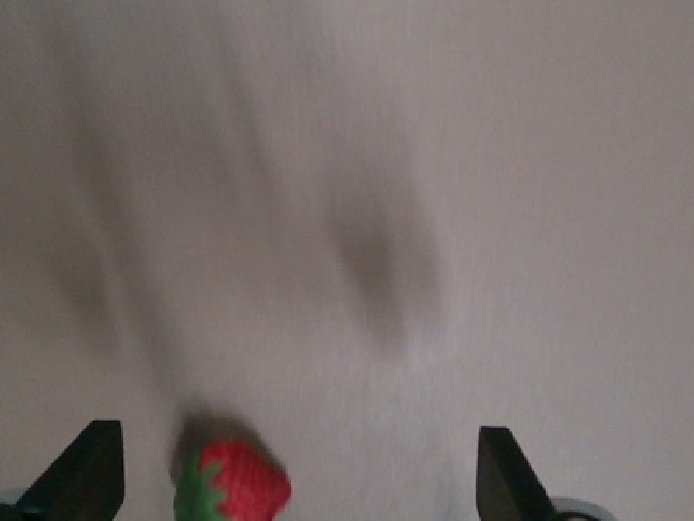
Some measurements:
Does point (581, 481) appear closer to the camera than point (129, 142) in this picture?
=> no
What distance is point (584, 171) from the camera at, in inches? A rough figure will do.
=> 8 inches
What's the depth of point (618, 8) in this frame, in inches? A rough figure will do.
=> 7 inches
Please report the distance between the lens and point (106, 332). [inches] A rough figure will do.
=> 7 inches
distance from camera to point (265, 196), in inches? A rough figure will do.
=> 7 inches
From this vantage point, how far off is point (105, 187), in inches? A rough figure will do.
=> 7 inches
